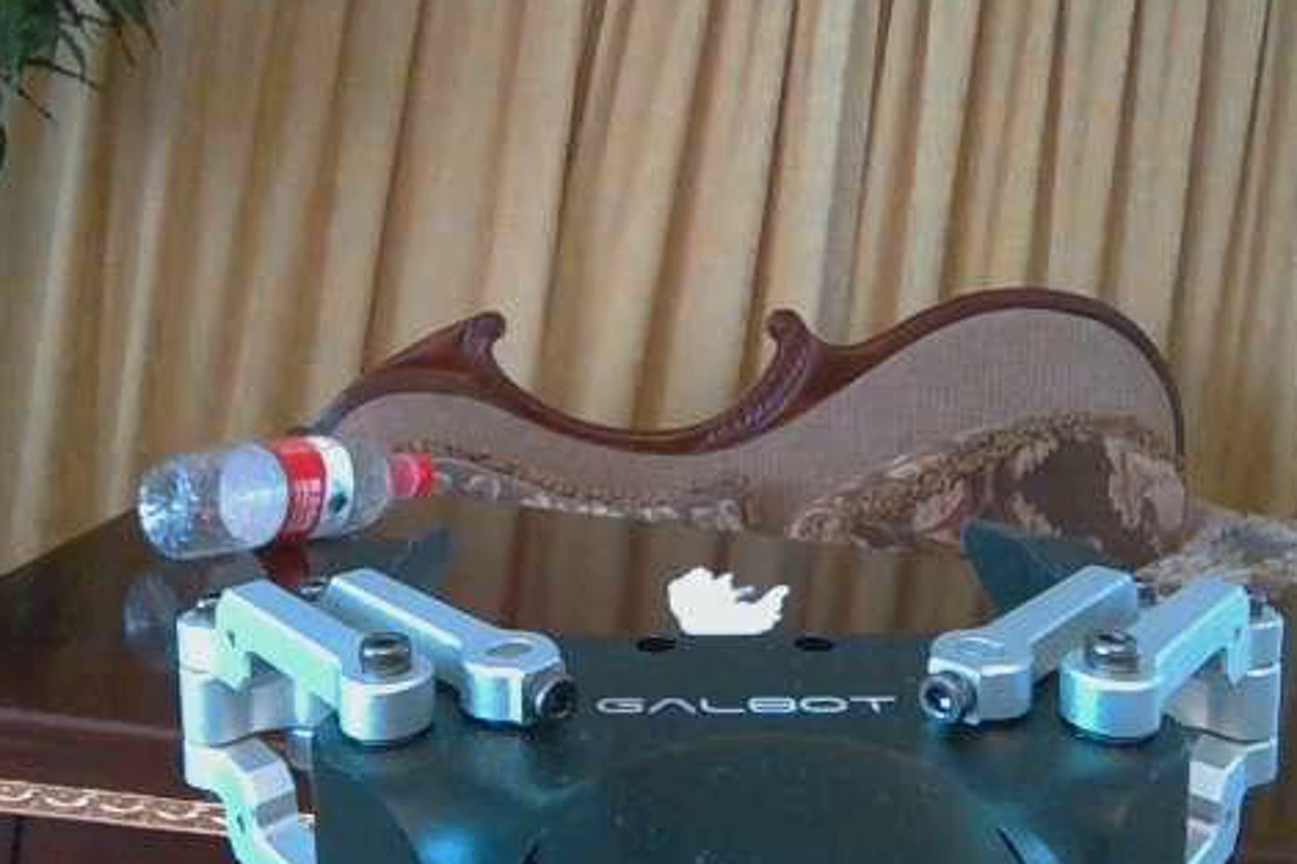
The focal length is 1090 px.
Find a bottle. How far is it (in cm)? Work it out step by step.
Location: (293, 489)
Edge pixels: (277, 441), (293, 542)
Span in pixels = √((293 - 277)² + (542 - 441)²) = 102 px
True span ≈ 6.2 cm
Distance = focal length × true span / span in pixels = 1090 × 6.2 / 102 = 66.3 cm
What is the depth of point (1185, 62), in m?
2.675
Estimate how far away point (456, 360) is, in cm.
201.4
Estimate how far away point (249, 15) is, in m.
2.496
